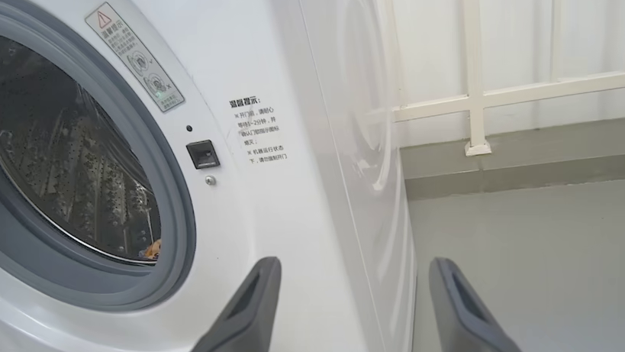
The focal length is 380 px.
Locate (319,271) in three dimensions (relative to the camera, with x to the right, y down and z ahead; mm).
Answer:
(6, 81, 311)

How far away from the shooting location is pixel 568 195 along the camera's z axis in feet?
2.83

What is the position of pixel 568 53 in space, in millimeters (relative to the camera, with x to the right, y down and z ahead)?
(641, -310, 897)

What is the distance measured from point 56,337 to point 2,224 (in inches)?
6.31

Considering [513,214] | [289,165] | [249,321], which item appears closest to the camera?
[249,321]

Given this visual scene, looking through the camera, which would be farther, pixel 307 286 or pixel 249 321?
pixel 307 286

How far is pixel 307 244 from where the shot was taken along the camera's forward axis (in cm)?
30.2

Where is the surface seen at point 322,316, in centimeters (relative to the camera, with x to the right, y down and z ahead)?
(1.0, 12.9, 33.6)

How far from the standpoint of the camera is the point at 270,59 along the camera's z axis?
0.24 m

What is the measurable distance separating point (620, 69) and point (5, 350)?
1.36m

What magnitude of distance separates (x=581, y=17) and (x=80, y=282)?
1129 mm

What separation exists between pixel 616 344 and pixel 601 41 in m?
0.73

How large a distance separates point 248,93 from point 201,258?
0.19 metres

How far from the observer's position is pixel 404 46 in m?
0.98

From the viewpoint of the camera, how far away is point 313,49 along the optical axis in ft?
0.91

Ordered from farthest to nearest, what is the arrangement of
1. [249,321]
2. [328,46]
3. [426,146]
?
1. [426,146]
2. [328,46]
3. [249,321]

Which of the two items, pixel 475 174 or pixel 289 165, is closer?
pixel 289 165

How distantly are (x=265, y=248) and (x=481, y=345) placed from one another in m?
0.26

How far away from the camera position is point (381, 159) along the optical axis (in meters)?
0.47

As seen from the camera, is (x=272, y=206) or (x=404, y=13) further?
(x=404, y=13)

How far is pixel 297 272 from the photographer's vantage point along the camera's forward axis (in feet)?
1.04

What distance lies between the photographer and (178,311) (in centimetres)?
41.7

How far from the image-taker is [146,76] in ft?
0.96
